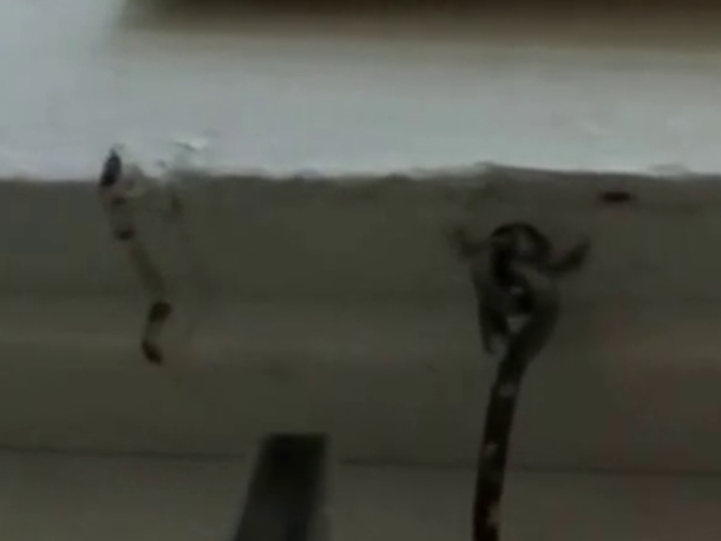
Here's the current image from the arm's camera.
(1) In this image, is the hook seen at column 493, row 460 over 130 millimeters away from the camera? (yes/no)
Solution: yes
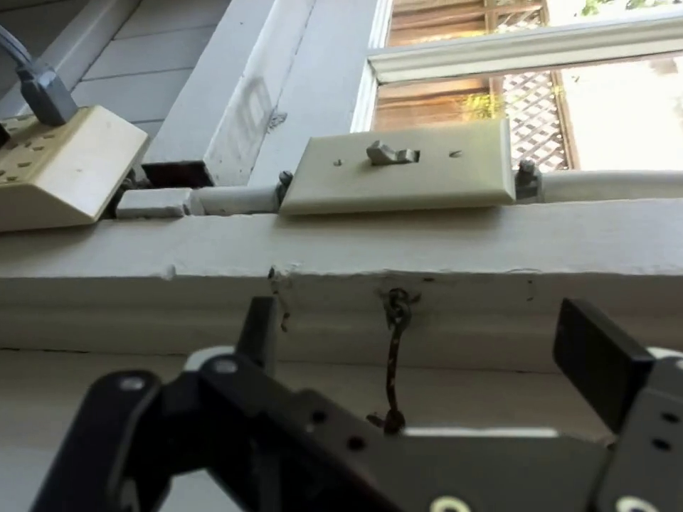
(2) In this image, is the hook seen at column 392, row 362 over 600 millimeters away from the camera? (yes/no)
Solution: no
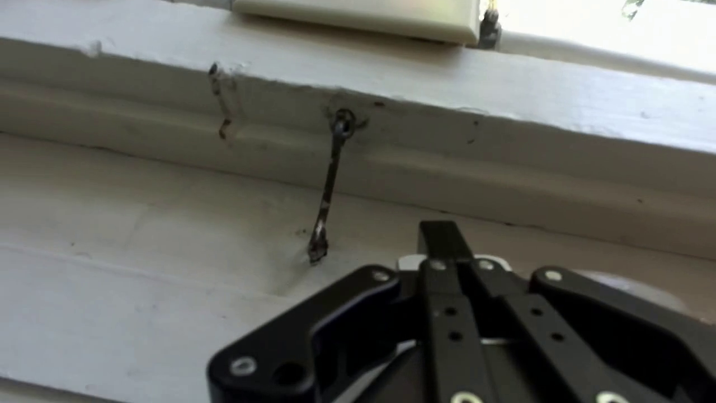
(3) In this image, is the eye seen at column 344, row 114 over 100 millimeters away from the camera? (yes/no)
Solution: yes
